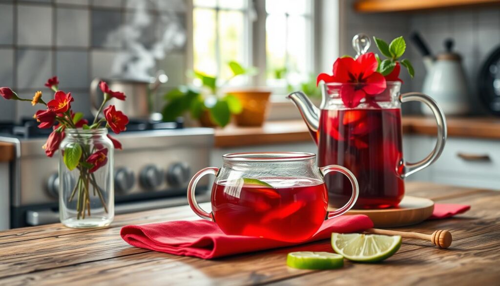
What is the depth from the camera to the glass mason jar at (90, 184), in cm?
104.2
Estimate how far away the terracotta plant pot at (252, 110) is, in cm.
276.2
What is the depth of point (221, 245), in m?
0.893
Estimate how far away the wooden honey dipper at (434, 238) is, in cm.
88.1
